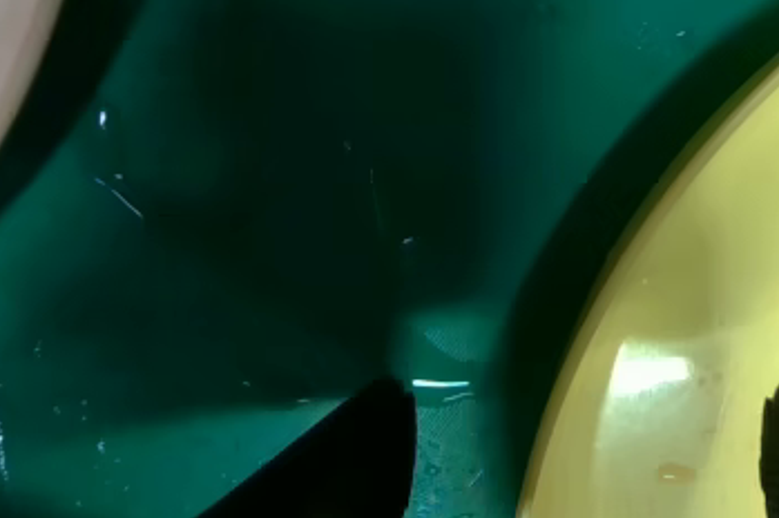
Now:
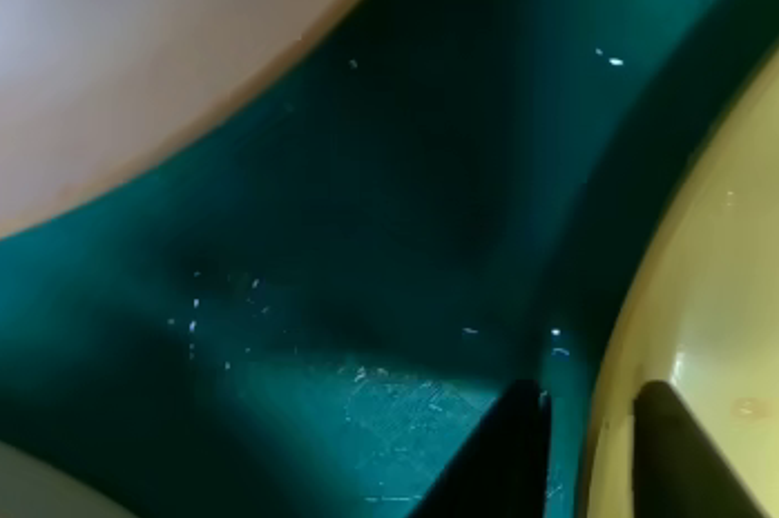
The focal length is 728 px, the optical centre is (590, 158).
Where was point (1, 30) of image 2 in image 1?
out of view
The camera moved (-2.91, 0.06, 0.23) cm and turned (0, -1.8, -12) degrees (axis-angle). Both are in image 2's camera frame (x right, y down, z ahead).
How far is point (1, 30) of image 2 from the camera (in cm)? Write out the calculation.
Same point in image 1: out of view, so can't triangulate
Depth by eye ~ 7.3 cm
